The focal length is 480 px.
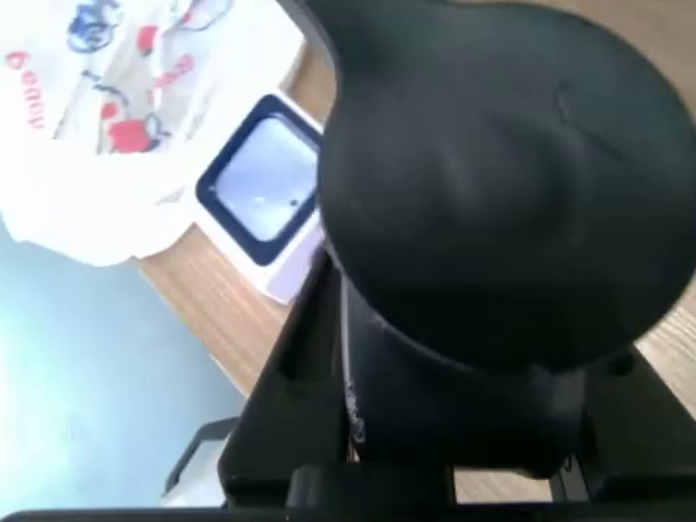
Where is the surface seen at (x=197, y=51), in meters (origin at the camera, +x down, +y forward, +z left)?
(-0.183, 0.425, 0.129)

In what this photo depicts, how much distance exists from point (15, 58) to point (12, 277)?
1.229 m

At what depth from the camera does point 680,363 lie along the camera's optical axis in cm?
26.1

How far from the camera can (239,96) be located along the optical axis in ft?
1.208

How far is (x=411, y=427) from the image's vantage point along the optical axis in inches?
2.71

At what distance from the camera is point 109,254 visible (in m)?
0.387

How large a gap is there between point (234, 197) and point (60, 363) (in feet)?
4.101

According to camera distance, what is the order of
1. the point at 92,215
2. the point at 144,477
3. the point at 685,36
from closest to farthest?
the point at 685,36 → the point at 92,215 → the point at 144,477

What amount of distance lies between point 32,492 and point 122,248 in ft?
3.989

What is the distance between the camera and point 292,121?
11.86 inches

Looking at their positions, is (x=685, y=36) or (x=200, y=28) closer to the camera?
(x=685, y=36)

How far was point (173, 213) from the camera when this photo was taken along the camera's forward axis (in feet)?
1.239

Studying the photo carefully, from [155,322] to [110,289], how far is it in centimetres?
17.4

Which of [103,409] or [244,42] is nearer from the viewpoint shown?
[244,42]

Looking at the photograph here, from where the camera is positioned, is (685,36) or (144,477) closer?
(685,36)

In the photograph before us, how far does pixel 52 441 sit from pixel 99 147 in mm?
1135

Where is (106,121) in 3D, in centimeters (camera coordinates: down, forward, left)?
(-12.5, 44.3, 21.4)

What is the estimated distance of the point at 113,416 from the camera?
123.9cm

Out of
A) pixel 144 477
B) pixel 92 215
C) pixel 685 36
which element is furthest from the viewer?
pixel 144 477

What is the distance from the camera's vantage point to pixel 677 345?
0.862ft

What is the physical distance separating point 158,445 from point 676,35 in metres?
1.268

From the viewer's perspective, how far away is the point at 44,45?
415 millimetres

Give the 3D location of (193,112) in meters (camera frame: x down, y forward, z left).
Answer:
(-0.126, 0.413, 0.129)
